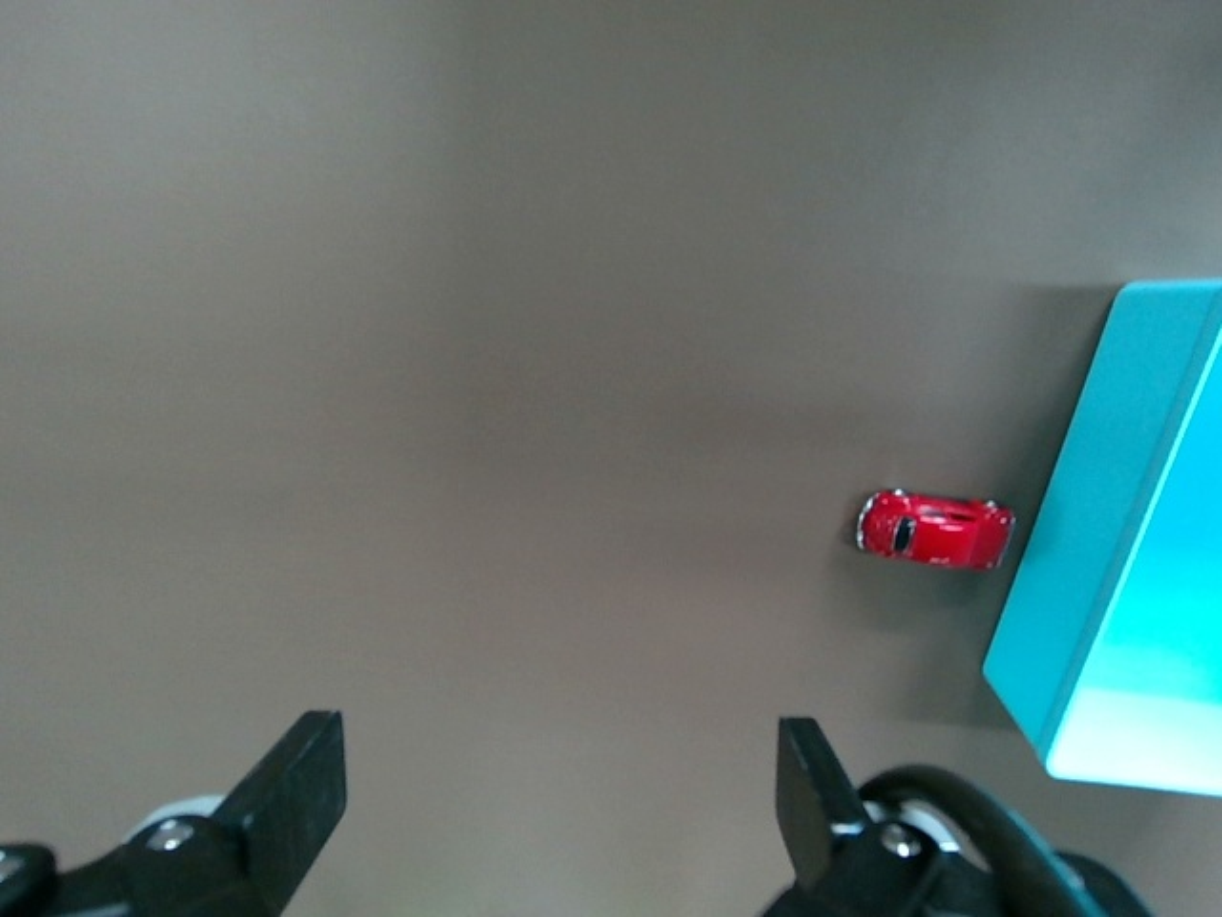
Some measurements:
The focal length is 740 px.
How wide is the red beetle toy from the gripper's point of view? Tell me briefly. 1.8in wide.
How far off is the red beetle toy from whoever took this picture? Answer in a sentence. It's roughly 19.5in from the lens.
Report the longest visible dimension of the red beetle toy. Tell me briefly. Approximately 4.1in.
